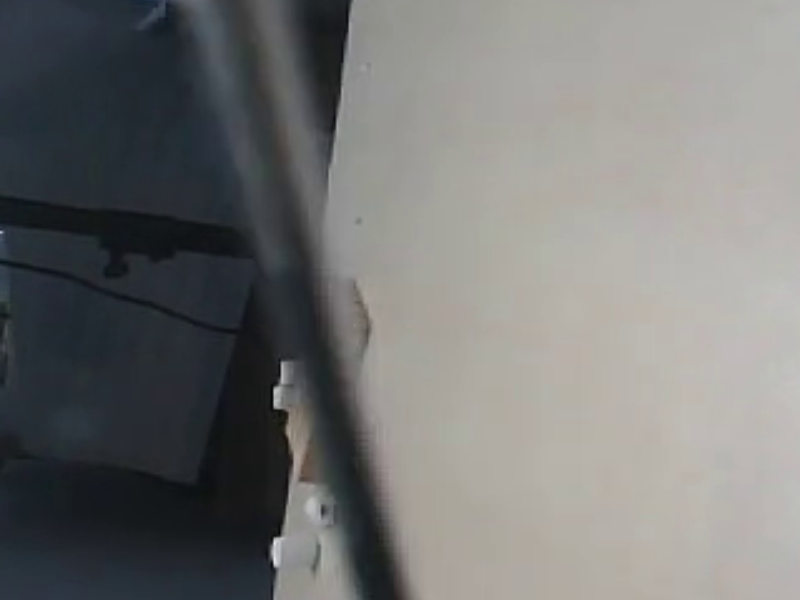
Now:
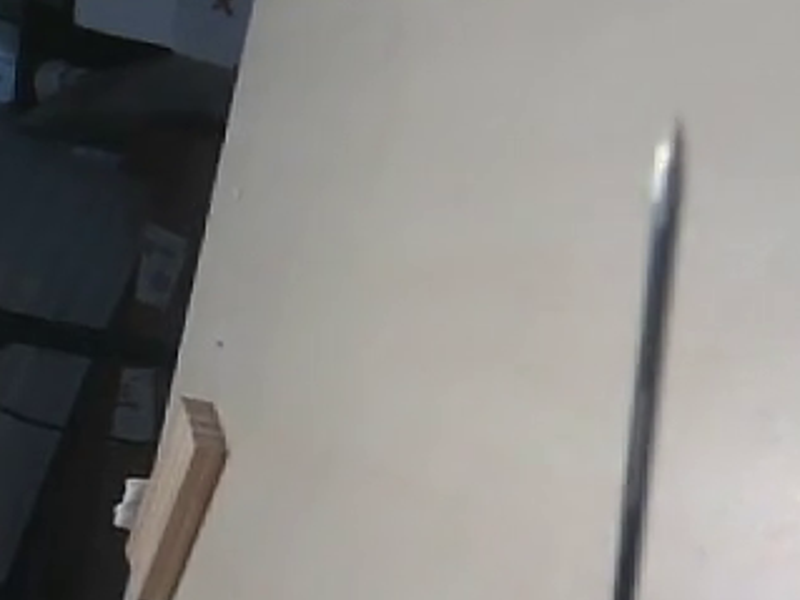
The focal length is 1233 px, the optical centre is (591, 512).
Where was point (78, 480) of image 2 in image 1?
[256, 380]
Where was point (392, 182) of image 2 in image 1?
[511, 24]
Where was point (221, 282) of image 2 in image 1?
[358, 157]
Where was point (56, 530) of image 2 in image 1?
[237, 432]
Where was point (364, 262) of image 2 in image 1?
[488, 113]
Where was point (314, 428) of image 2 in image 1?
[450, 290]
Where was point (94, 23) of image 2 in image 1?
out of view
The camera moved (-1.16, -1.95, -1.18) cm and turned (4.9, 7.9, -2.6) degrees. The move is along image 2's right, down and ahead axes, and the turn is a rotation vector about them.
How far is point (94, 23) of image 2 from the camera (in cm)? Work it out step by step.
Same point in image 1: out of view, so can't triangulate
Depth ≈ 138.7 cm
